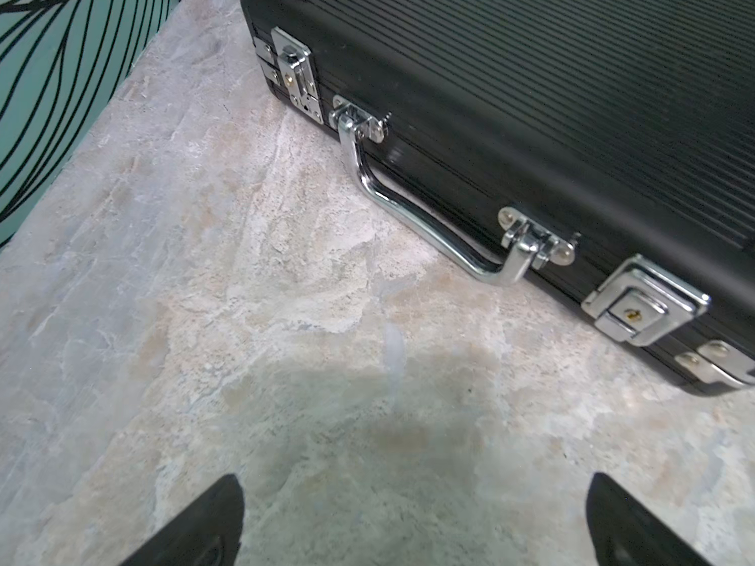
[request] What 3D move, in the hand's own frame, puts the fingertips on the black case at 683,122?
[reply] 119 mm right, 84 mm up, 102 mm forward
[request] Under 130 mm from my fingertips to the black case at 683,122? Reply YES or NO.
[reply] NO
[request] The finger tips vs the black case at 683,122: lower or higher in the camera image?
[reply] lower
